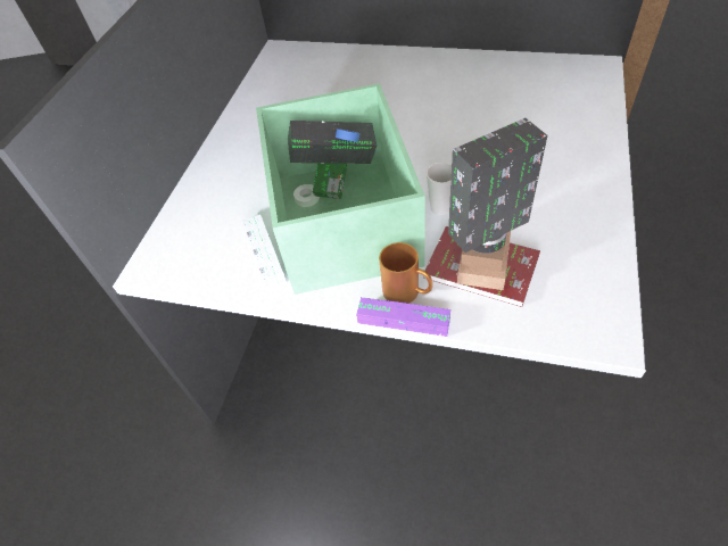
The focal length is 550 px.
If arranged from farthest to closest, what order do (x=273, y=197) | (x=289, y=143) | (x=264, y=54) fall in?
(x=264, y=54)
(x=289, y=143)
(x=273, y=197)

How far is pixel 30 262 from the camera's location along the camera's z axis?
2453mm

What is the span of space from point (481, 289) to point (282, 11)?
122.6cm

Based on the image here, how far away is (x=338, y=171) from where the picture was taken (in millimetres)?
1348

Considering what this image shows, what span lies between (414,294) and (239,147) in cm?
72.6

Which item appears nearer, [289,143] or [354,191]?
[289,143]

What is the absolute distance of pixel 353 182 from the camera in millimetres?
1421

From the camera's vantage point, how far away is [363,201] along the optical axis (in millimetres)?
1374

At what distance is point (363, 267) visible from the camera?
3.915ft

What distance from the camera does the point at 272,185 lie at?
3.675 ft

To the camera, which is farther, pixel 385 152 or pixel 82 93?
pixel 385 152

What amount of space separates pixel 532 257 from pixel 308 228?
1.641 ft

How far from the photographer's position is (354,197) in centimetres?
138.7

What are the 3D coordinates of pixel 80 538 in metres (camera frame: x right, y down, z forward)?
(-0.883, 0.827, 1.704)

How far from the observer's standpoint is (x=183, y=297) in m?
1.24

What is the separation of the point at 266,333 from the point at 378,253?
106.4 cm

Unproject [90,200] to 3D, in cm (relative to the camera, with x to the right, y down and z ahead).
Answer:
(-58.5, -15.4, 117.0)

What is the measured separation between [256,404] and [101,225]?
36.87 inches

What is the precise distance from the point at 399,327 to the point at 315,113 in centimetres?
56.7

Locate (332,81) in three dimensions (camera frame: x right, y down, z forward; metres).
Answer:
(-0.098, -0.601, 1.718)

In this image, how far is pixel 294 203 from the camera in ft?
4.57

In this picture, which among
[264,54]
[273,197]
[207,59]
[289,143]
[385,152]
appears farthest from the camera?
[264,54]
